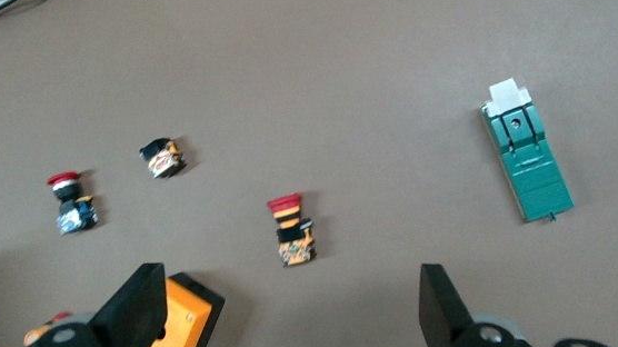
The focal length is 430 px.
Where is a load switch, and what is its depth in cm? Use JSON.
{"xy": [527, 151], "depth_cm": 40.3}
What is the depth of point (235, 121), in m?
0.530
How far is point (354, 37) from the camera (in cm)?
49.6
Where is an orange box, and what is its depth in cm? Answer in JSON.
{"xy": [180, 323], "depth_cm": 45.9}
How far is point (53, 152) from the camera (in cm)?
60.9
